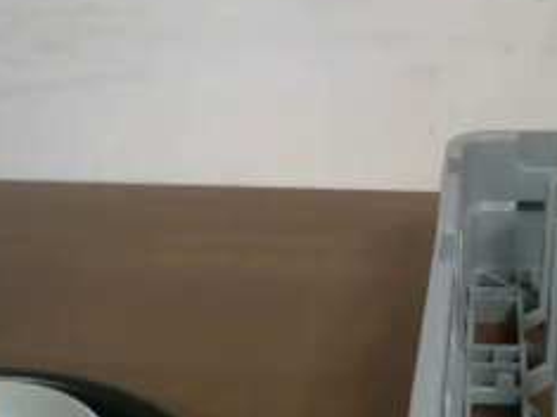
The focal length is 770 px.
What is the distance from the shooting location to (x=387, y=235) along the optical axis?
56.1 centimetres

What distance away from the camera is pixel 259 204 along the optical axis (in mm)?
635

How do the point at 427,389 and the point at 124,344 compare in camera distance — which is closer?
the point at 427,389

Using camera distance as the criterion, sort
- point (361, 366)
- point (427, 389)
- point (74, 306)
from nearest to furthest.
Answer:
point (427, 389), point (361, 366), point (74, 306)

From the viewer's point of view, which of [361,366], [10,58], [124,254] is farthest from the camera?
[10,58]

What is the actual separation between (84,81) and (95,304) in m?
0.232

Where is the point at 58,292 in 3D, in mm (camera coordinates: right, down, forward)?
(-141, 57, 536)

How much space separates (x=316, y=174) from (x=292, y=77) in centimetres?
8.2

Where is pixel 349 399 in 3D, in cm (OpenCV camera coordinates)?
(3.7, 9.9, 39.4)

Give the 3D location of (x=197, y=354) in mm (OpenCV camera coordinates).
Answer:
(-44, 84, 450)

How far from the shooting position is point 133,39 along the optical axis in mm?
647

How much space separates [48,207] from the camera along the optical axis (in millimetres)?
672

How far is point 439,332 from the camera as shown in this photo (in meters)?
0.252

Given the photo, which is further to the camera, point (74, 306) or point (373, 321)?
point (74, 306)

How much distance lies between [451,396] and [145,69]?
1.524ft

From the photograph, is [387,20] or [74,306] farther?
[387,20]

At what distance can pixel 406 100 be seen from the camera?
0.599 meters

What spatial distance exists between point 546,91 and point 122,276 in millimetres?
334

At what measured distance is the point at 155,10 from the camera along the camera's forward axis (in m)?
0.633

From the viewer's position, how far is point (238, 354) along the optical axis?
0.445 meters

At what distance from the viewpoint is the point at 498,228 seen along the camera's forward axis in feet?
1.442

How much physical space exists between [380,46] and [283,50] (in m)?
0.076
